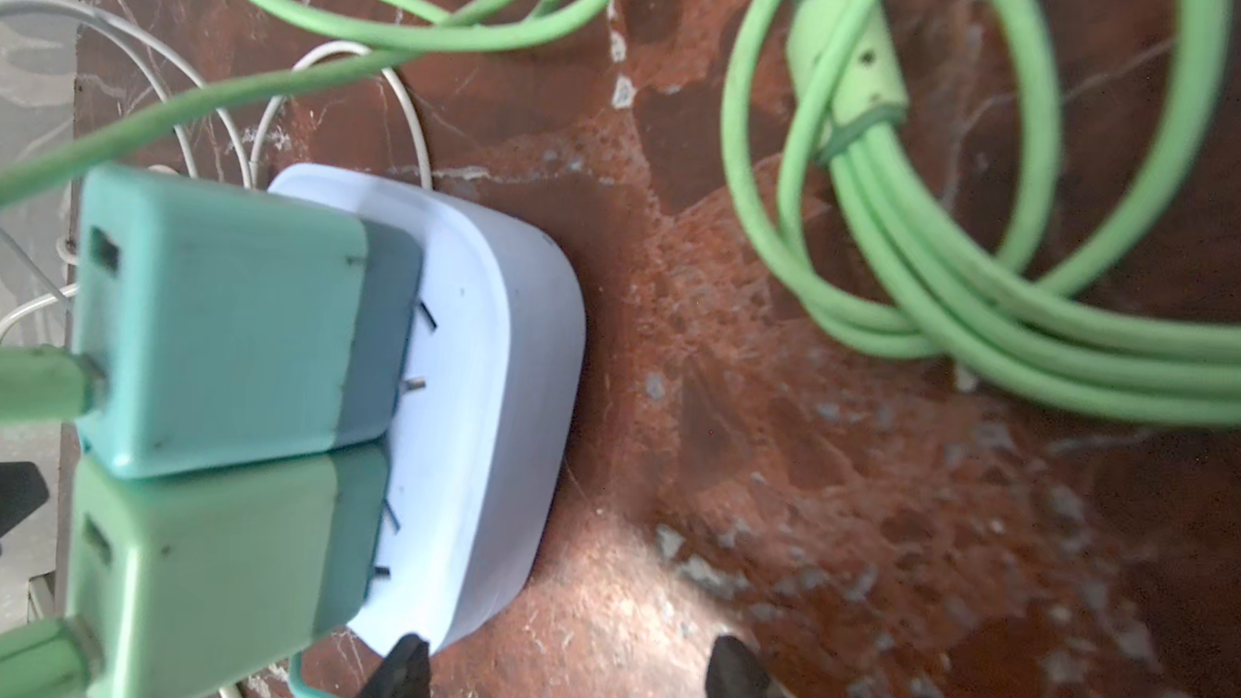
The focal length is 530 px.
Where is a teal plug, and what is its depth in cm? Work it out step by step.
Location: (244, 305)
Edges: (212, 467), (257, 192)
Apparent size = √((257 − 212)² + (467 − 192)²) = 279 px
Physical size ≈ 4.0 cm
Distance = focal length × physical size / apparent size = 530 × 4.0 / 279 = 7.6 cm
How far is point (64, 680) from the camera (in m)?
0.080
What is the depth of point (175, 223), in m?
0.070
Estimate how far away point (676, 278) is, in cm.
10.8
